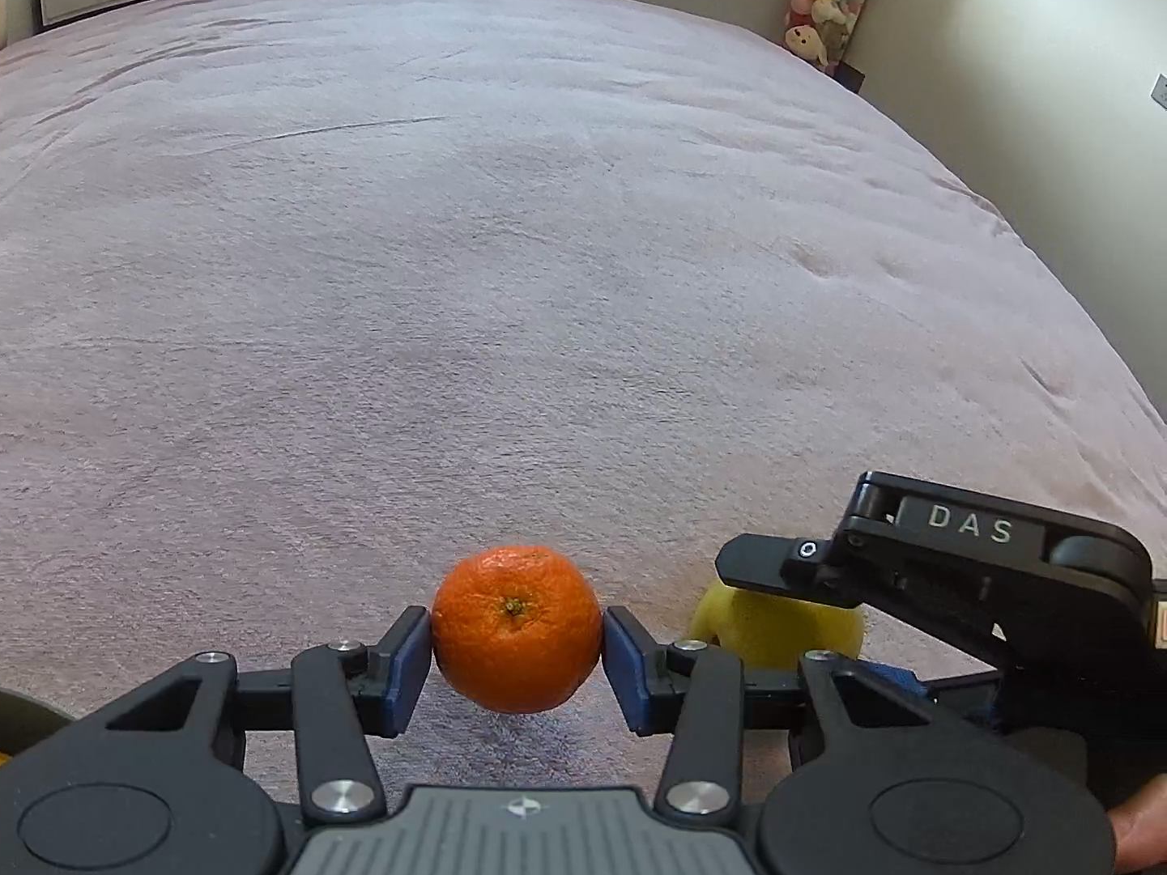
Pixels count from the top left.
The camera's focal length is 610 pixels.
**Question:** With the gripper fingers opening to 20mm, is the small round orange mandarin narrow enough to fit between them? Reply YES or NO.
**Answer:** NO

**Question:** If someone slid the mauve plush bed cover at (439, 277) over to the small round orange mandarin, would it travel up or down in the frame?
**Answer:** down

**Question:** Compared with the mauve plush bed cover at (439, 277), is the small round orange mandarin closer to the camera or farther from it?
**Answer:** closer

